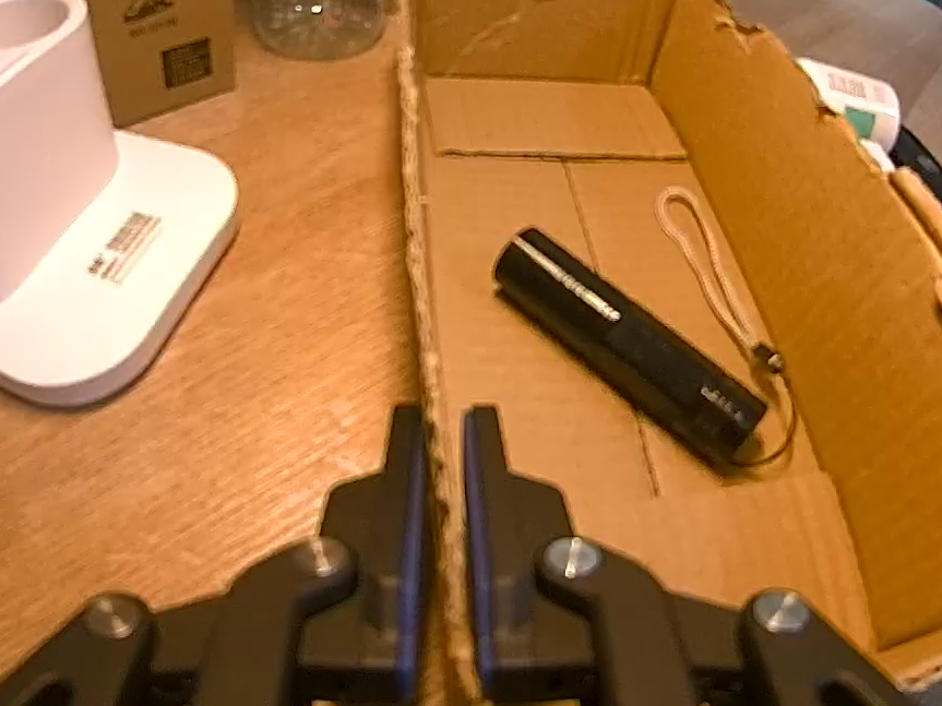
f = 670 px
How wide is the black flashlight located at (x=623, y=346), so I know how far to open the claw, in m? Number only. 0.022
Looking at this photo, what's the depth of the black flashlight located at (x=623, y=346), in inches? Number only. 6.8
